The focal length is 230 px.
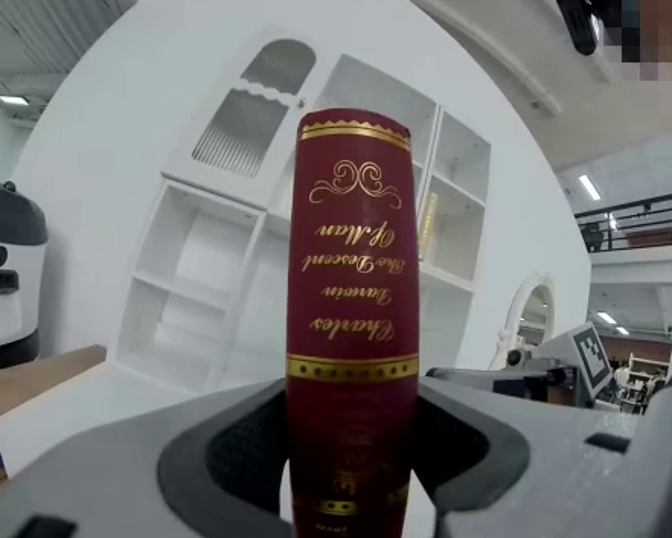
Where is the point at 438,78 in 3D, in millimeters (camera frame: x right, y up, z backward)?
(598, 1128, -1061)

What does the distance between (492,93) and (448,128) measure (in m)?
1.040

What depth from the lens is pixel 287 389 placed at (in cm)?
9.0

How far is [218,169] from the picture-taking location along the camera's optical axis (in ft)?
1.656

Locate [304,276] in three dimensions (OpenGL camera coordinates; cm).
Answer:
(-1.2, -0.3, -8.9)

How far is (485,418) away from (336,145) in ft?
0.373

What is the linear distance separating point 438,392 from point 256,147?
2.078 feet

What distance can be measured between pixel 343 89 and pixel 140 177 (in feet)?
2.726

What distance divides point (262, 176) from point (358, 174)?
521 millimetres

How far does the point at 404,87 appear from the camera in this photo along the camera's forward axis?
0.688m

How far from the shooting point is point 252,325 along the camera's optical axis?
747 millimetres

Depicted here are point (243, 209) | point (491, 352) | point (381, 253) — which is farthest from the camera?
point (491, 352)

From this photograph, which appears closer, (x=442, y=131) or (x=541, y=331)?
(x=442, y=131)

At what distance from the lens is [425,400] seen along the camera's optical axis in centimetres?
8.1

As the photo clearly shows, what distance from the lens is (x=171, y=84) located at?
2.266 ft

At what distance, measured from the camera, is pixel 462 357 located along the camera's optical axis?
38.03 inches

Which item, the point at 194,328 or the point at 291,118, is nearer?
the point at 291,118

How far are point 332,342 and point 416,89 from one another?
0.952 metres

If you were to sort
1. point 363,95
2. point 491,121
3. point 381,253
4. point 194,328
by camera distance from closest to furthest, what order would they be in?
point 381,253 → point 194,328 → point 363,95 → point 491,121

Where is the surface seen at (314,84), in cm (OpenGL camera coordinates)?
(-6.5, 55.1, -57.8)

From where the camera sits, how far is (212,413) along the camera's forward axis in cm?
6.3

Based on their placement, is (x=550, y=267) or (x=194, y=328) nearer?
(x=194, y=328)

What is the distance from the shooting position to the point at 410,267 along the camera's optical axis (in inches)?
3.54
